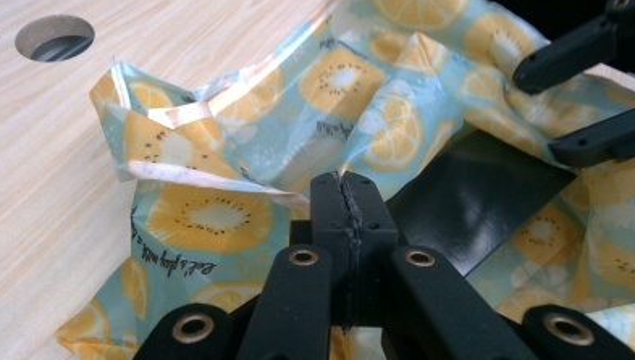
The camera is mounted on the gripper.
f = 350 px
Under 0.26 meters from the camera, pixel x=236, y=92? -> yes
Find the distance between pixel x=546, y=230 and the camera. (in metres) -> 0.201 meters
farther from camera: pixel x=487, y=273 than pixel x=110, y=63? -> no
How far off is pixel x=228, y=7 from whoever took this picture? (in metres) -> 0.287 meters
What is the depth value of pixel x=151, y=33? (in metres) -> 0.260 meters
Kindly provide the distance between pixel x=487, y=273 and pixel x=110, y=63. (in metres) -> 0.273 meters
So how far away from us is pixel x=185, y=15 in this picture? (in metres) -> 0.274 meters
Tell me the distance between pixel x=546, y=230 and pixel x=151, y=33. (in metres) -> 0.297 meters
